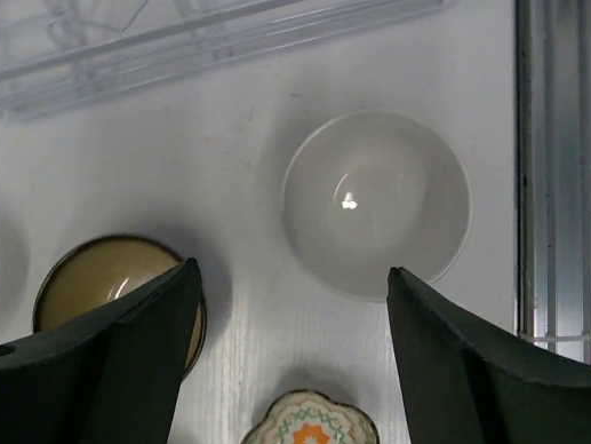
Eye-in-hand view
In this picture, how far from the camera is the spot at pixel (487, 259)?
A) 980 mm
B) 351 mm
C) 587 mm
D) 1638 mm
B
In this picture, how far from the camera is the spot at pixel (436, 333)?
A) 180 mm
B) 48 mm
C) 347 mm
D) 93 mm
D
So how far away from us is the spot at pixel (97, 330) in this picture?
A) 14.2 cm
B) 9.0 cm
B
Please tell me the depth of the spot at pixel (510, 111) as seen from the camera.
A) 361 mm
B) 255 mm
A
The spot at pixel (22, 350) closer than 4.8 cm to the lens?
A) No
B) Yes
A
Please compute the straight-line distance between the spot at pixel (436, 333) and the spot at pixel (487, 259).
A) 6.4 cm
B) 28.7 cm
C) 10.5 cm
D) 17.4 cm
B
